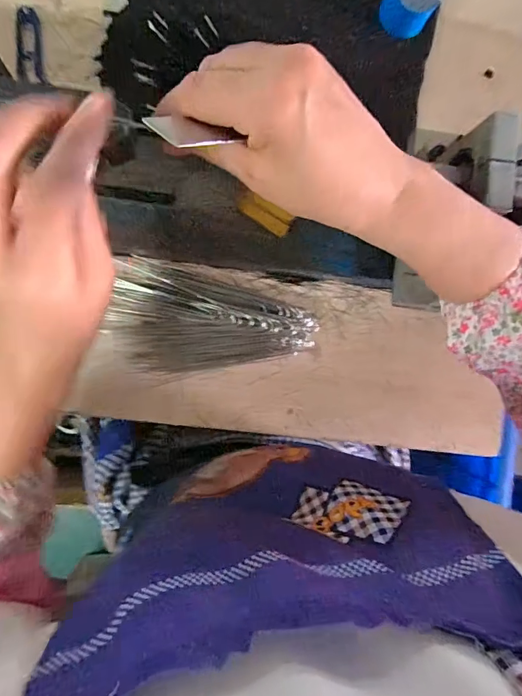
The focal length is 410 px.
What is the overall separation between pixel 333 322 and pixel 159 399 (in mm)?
193

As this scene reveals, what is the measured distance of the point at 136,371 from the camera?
393mm

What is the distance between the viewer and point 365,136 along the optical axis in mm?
200

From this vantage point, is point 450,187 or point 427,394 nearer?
point 450,187

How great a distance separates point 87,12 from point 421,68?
0.341m

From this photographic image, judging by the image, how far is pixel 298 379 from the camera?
419 mm

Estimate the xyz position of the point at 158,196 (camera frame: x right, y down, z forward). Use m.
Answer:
(-0.092, -0.136, 0.359)

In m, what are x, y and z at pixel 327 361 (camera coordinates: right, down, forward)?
(0.068, 0.014, 0.424)

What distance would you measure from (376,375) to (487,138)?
24.1 centimetres

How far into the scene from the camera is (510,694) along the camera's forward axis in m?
0.153

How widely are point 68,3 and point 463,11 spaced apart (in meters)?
0.405

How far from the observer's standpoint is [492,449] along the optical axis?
0.419 meters

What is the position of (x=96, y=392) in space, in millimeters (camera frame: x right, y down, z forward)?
(-156, 42, 378)

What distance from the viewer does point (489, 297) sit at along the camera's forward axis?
22.9cm

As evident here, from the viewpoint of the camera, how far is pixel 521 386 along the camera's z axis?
27.6 cm

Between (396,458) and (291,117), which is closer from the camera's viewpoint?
(291,117)

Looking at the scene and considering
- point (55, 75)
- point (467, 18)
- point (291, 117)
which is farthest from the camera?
point (467, 18)

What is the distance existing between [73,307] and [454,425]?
15.14 inches

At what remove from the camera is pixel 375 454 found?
1.540 ft

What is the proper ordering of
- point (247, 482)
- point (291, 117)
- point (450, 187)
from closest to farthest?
point (291, 117) → point (450, 187) → point (247, 482)

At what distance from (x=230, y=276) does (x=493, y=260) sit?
0.247 meters

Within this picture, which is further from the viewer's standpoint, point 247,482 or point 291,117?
point 247,482

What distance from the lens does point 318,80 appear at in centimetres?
18.2
